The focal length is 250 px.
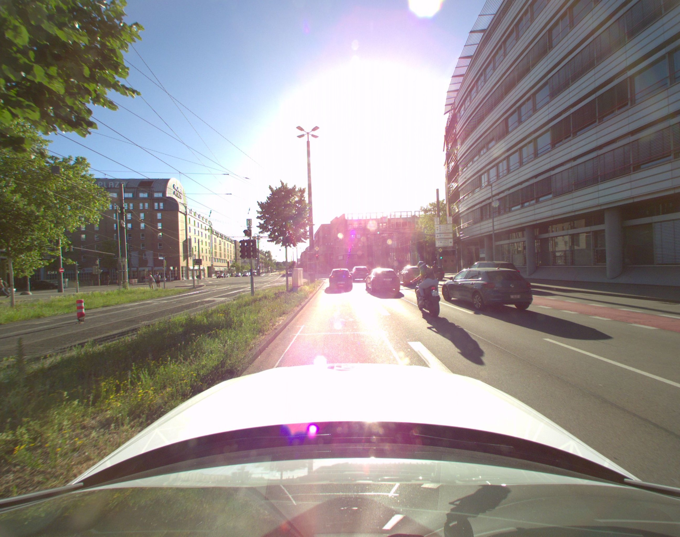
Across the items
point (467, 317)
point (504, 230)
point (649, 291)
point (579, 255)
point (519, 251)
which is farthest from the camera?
point (519, 251)

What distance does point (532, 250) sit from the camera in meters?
20.1

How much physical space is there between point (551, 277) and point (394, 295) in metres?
13.2

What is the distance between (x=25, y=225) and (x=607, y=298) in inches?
1110

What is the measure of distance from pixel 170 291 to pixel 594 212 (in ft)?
106

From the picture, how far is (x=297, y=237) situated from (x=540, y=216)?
1756 centimetres

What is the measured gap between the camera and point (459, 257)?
4067 cm

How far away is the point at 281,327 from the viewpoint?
20.3ft

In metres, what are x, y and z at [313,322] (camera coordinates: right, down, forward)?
(-0.90, 1.55, 7.23)

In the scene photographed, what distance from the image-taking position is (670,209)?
12.4 metres

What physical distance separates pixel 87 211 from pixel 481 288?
1766 inches

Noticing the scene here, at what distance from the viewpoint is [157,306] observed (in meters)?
13.0

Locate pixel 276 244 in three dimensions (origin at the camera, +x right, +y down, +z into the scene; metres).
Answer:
(-3.65, -1.17, 13.58)

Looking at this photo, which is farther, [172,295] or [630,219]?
[172,295]

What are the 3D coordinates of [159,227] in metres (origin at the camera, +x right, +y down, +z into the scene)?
(-51.37, -10.76, 70.42)

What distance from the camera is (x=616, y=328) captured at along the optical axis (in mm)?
5959

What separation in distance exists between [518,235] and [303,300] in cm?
2141

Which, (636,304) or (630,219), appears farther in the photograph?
(630,219)

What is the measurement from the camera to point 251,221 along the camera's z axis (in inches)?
582

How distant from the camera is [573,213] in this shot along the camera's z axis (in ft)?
52.5

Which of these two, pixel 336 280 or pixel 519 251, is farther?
pixel 519 251

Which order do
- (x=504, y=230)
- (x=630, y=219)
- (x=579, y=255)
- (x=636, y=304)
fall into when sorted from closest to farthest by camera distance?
(x=636, y=304)
(x=630, y=219)
(x=579, y=255)
(x=504, y=230)

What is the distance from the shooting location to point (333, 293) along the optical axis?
598 inches
